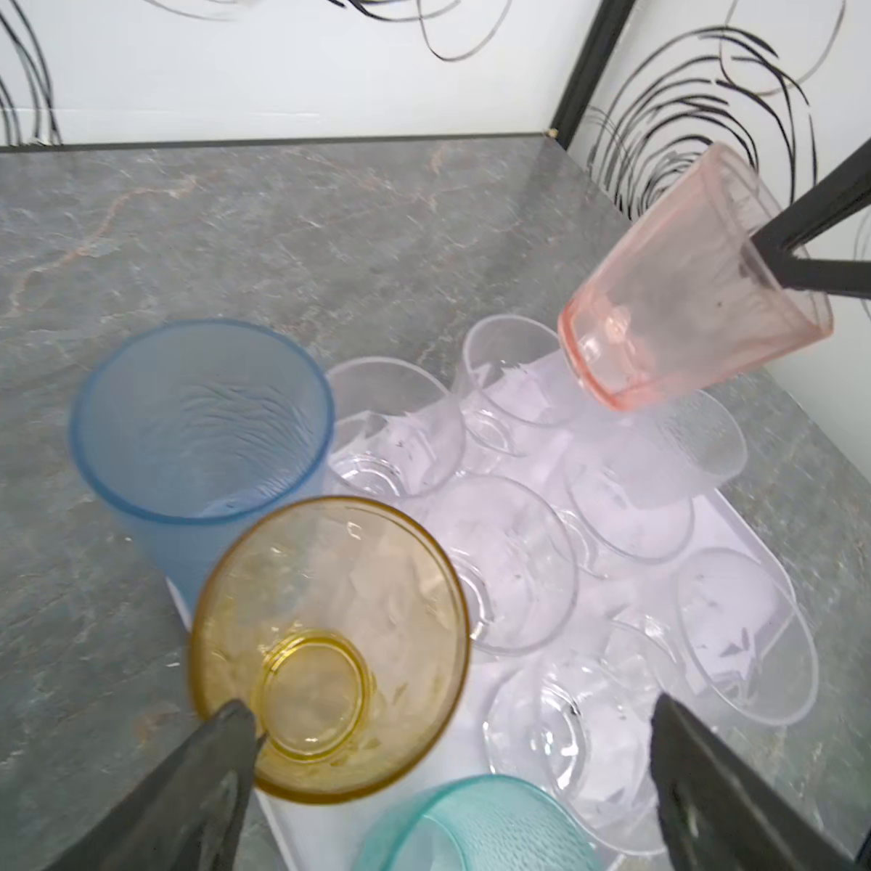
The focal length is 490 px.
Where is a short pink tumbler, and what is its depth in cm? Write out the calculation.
Pixel: (684, 313)
Opposite edges: (639, 220), (724, 378)
Apparent span = sqrt((724 - 639)^2 + (378 - 220)^2) = 179 px
True span: about 6.6 cm
Distance = focal length * true span / apparent span = 490 * 6.6 / 179 = 18.1 cm
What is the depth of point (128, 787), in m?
0.223
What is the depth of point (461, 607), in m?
0.161
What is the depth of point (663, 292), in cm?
18.4
